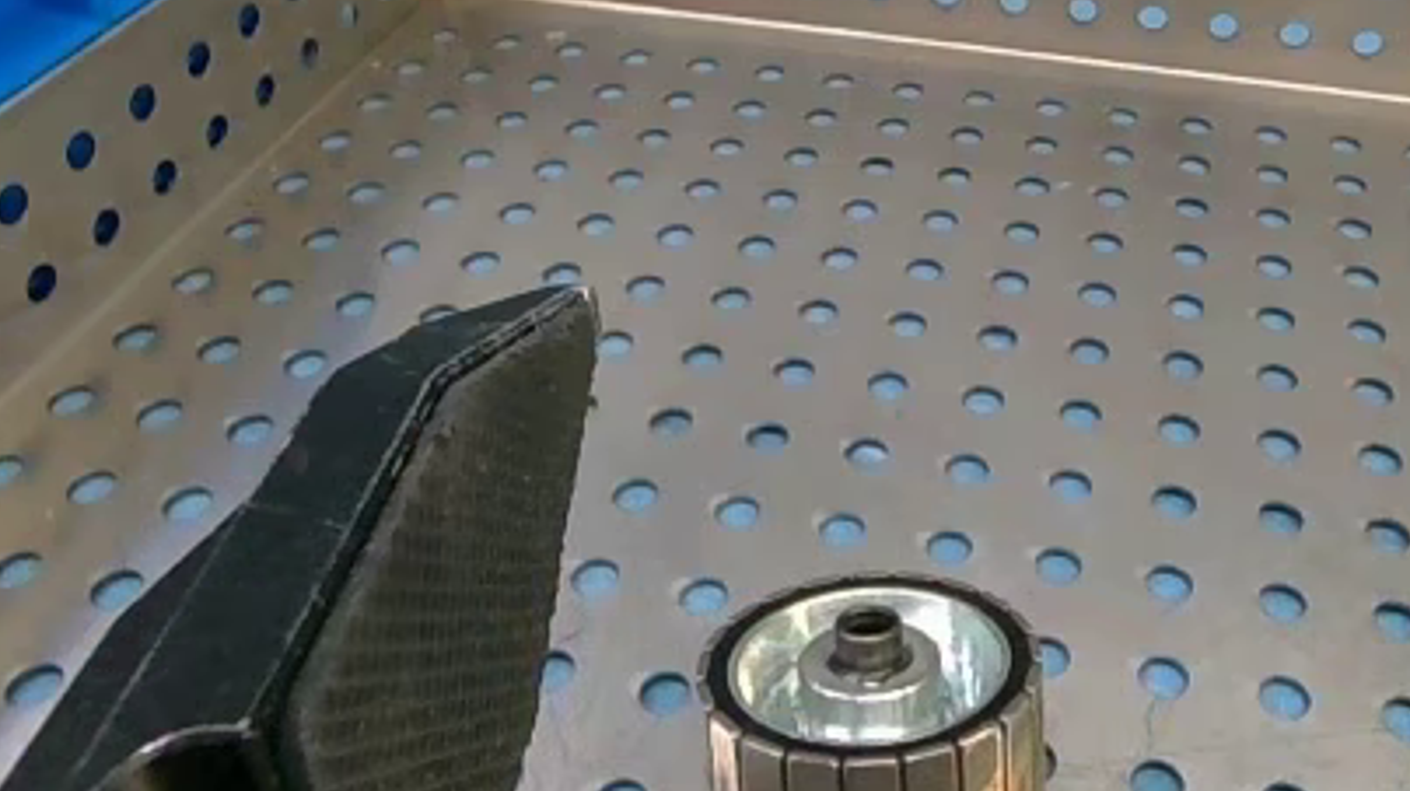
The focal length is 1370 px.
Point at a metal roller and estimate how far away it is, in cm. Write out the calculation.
Location: (872, 701)
Endpoints: (713, 769), (1045, 751)
Span in pixels = √((1045 − 713)² + (769 − 751)²) = 332 px
Physical span ≈ 3.5 cm
Distance from the camera = focal length × physical span / span in pixels = 1370 × 3.5 / 332 = 14.4 cm
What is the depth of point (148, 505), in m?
0.194
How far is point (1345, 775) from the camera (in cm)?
16.2
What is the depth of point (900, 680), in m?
0.145
